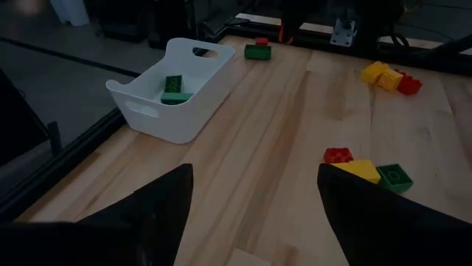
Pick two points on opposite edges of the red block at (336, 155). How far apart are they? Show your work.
Actual size ≈ 3.6 cm
Endpoints: (324, 155), (351, 155)
Size in pixels = 351 - 324 = 27 px
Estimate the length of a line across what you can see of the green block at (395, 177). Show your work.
Actual size ≈ 3.7 cm
Endpoints: (379, 180), (409, 176)
Size in pixels = √((409 - 379)² + (180 - 176)²) = 30 px
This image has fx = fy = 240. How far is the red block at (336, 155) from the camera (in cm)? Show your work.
Distance = focal length × actual size / size in pixels = 240 × 3.6 / 27 = 32.0 cm
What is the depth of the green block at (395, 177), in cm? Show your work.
Distance = focal length × actual size / size in pixels = 240 × 3.7 / 30 = 29.6 cm
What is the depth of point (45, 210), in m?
0.290
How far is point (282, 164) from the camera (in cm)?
34.5
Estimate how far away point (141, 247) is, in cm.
6.1
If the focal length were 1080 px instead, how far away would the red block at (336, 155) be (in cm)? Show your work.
Distance = focal length × actual size / size in pixels = 1080 × 3.6 / 27 = 144.0 cm
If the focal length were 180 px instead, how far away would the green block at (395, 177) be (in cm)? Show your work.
Distance = focal length × actual size / size in pixels = 180 × 3.7 / 30 = 22.2 cm
